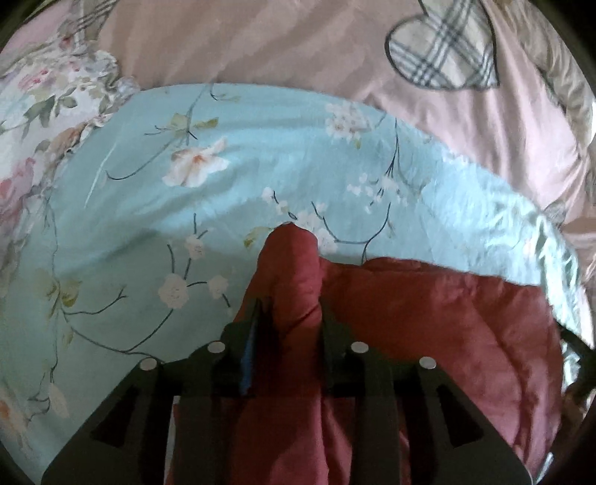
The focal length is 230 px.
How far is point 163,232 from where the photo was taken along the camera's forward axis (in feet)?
0.616

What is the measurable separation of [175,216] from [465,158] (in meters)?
0.437

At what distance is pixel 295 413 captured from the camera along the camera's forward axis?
2.88 inches

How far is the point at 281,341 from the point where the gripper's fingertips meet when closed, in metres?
0.036

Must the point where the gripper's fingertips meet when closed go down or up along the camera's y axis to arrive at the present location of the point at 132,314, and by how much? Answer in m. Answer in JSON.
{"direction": "down", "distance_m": 0.023}

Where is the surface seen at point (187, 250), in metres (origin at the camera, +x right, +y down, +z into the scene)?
(-0.087, 0.006, 0.186)

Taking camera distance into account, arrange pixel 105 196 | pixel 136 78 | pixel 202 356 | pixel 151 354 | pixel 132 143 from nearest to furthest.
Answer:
pixel 202 356 → pixel 151 354 → pixel 105 196 → pixel 132 143 → pixel 136 78

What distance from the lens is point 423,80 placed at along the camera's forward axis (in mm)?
205

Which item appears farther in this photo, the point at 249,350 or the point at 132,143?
the point at 132,143

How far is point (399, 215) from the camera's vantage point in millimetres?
242

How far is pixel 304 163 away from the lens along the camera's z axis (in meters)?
0.236

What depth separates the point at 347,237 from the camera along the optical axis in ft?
0.732

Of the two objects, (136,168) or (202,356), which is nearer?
(202,356)

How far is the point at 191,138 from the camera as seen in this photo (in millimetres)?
223

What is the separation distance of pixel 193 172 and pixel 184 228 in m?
0.062

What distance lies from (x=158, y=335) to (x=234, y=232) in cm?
11.2

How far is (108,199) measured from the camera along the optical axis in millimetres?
187

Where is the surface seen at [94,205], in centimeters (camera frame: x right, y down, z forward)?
(-20.9, -4.2, 18.2)

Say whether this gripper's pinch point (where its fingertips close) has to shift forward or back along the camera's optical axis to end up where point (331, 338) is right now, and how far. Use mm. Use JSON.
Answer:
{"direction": "back", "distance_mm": 45}

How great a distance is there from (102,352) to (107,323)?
2.7 cm

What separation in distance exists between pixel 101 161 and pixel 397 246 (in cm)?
36.6

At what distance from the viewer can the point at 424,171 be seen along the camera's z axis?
0.828 feet

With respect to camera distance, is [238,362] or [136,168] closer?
[238,362]

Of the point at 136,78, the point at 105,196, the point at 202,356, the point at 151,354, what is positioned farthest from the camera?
the point at 136,78

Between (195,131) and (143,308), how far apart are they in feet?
0.640

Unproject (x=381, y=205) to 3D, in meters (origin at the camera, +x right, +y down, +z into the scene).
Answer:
(0.107, -0.045, 0.243)

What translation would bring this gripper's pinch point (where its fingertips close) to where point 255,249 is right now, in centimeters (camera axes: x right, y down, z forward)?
(-2.7, -3.0, 6.9)
